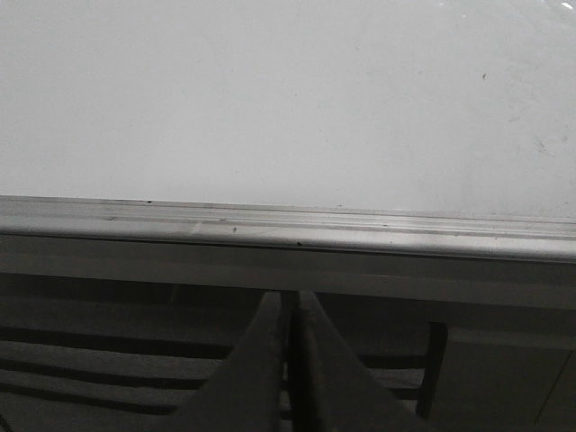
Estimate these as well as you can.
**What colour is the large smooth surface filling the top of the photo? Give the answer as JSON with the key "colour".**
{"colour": "white"}

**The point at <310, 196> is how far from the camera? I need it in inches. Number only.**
8.8

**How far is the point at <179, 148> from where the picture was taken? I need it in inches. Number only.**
9.2

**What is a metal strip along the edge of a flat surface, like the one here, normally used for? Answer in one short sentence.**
It is normally used to finish and protect the edge.

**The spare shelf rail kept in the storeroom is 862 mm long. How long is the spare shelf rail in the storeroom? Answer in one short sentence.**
The spare shelf rail is 862 mm long.

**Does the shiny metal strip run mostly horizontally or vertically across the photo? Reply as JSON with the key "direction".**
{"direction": "horizontal"}

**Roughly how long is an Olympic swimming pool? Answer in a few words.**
About 50 metres

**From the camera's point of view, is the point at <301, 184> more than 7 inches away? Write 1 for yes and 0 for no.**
1

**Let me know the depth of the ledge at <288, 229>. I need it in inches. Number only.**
8.9

